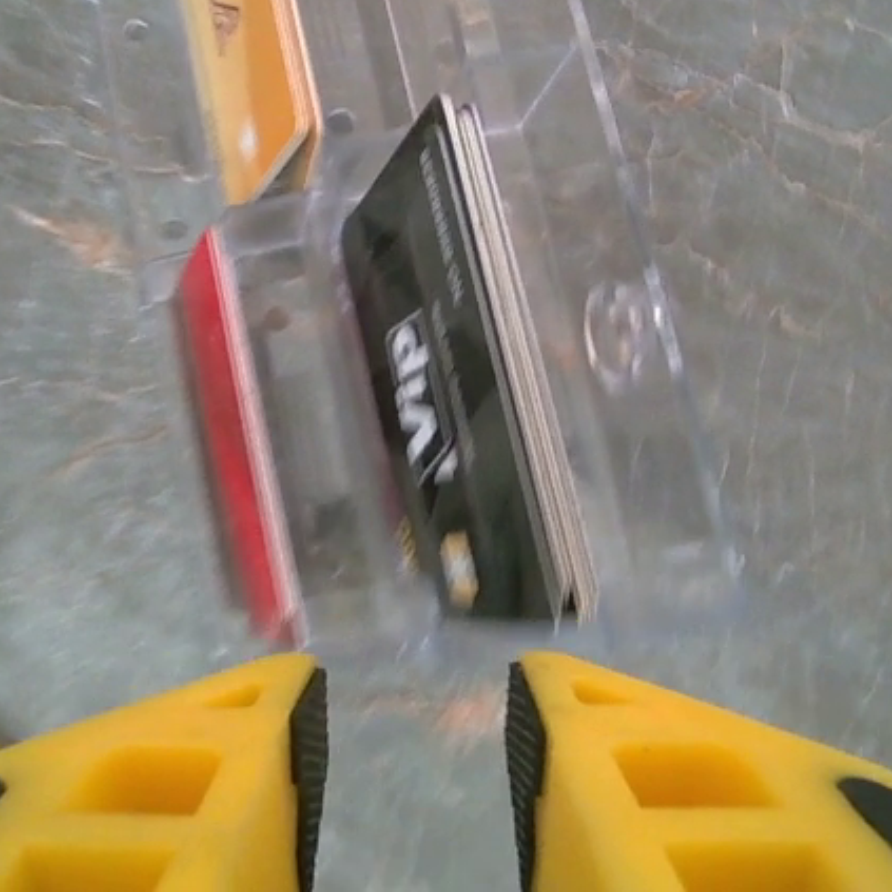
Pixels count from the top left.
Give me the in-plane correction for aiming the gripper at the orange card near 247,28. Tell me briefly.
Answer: Go 37 mm to the left and 63 mm up.
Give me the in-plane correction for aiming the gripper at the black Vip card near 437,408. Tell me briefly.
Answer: Go 4 mm to the right and 2 mm up.
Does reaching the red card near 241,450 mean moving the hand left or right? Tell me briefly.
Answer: I'm going with left.
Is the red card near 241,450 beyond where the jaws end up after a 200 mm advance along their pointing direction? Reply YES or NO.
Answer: NO
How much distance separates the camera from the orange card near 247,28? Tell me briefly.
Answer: 181 mm.
